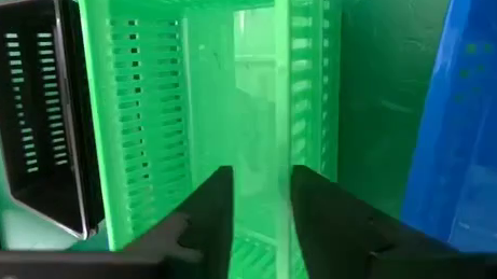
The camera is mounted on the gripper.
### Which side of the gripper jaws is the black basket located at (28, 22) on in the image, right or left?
Left

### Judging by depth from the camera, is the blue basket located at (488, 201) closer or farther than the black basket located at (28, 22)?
Closer

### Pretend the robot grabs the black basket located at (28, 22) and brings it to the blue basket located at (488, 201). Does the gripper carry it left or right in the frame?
Right

